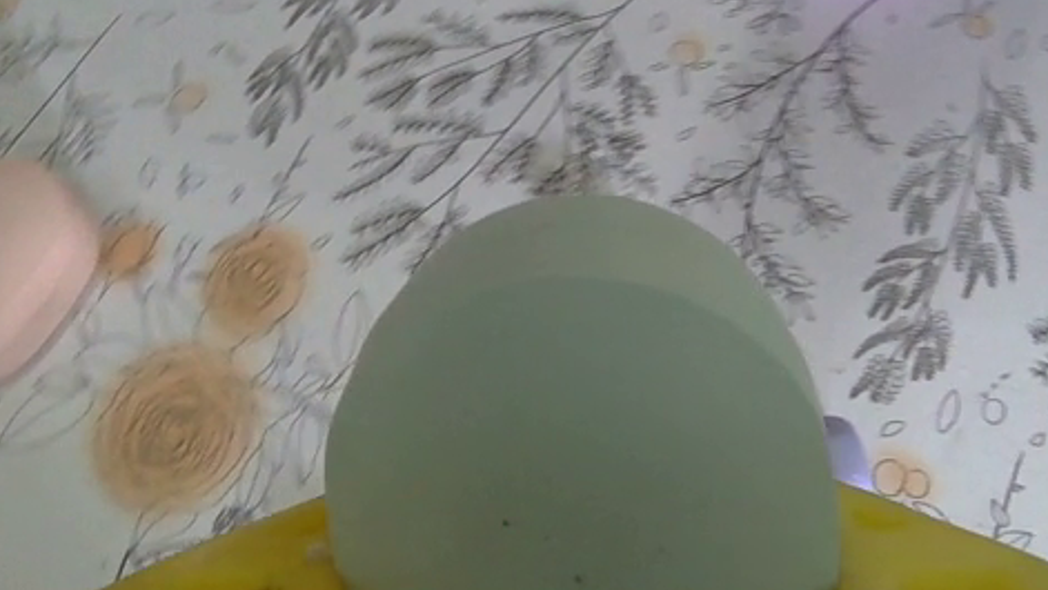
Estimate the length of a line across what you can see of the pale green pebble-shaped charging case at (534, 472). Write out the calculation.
Real size ~ 3.7 cm
Edges: (328, 472), (831, 472)
Apparent size = 831 - 328 = 503 px
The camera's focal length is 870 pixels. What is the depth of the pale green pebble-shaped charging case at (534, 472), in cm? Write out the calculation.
Distance from the camera = focal length * real size / apparent size = 870 * 3.7 / 503 = 6.4 cm
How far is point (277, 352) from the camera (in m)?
0.22
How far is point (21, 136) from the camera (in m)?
0.25
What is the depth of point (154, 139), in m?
0.25
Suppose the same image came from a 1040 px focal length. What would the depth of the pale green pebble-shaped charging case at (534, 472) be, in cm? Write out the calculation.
Distance from the camera = focal length * real size / apparent size = 1040 * 3.7 / 503 = 7.7 cm
